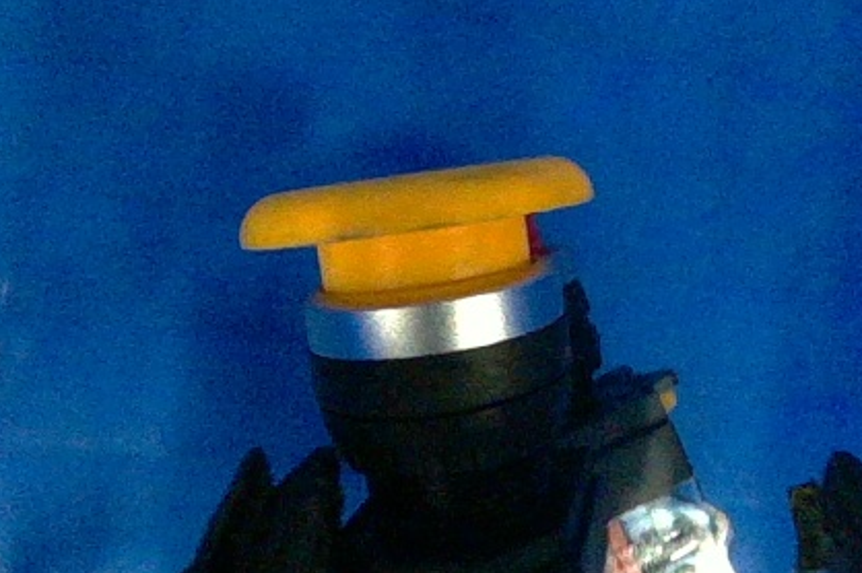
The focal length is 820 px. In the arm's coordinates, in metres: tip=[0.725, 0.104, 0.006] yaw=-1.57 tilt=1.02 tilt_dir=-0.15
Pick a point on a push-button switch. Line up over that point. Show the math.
Push-button switch: pixel (442, 384)
Going straight down, the gripper lands at: (576, 476)
Gap right in the picture: about -0.019 m
Gap up in the picture: about 0.006 m
Picture right, in the arm's axes = (cos(yaw), sin(yaw)) = (cos(-1.57), sin(-1.57)) = (0.001, -1.000)
Picture up, in the arm's axes = (-sin(yaw), cos(yaw)) = (1.000, 0.001)
Move = gap right * picture right + gap up * picture up = -0.019 * (0.001, -1.000) + 0.006 * (1.000, 0.001) = (0.006, 0.019) m
New position = tip + move = (0.725, 0.104) + (0.006, 0.019) = (0.731, 0.123) m
Length of the move = sqrt(0.006^2 + 0.019^2) = 0.01992 m
Lined up already (within 0.02 m)? 0.01992 < 0.02, so yes
